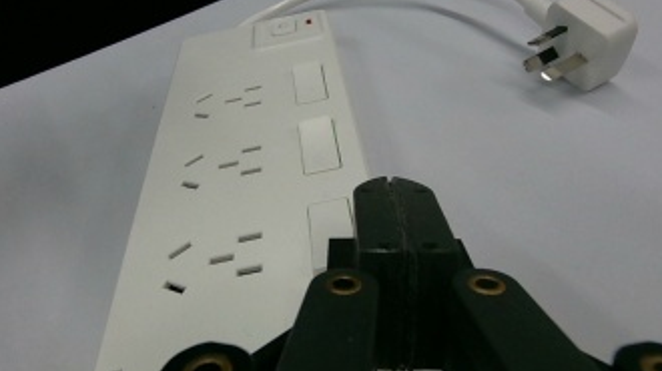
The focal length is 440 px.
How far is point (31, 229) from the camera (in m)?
0.20
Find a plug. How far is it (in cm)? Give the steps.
Pixel: (584, 43)
Edges: (543, 22), (622, 61)
Size in pixels = √((622 − 543)² + (61 − 22)²) = 88 px
Physical size ≈ 3.8 cm
Depth = focal length × physical size ÷ size in pixels = 440 × 3.8 ÷ 88 = 19.0 cm
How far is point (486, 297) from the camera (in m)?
0.07
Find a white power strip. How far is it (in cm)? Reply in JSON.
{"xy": [257, 171], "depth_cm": 16.1}
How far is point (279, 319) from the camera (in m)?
0.12
